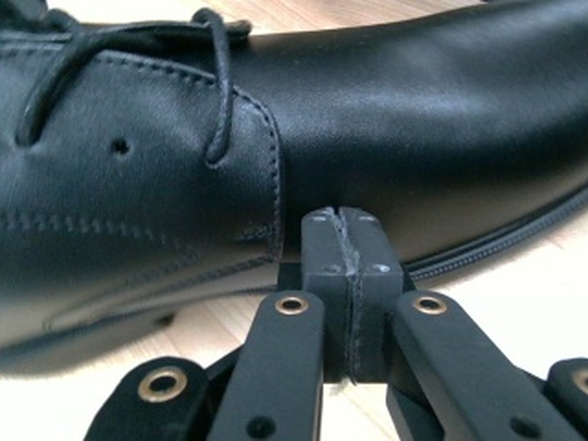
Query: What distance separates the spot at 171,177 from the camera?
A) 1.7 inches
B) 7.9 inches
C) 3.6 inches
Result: C)
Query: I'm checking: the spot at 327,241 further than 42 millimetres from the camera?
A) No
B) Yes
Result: B)
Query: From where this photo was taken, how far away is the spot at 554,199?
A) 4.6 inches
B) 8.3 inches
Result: A)
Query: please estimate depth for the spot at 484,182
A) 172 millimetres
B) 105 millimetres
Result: B)
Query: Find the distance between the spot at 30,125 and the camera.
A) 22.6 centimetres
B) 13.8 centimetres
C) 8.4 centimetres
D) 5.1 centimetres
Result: C)
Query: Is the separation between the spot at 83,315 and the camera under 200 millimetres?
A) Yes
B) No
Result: A)
